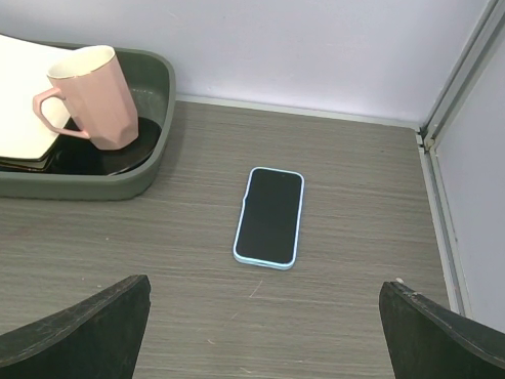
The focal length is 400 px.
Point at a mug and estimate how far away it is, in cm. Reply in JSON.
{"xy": [87, 78], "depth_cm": 45.2}
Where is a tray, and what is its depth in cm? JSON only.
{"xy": [149, 72], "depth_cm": 59.0}
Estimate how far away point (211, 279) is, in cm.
46.9
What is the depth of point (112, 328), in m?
0.12
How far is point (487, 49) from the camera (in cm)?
54.4
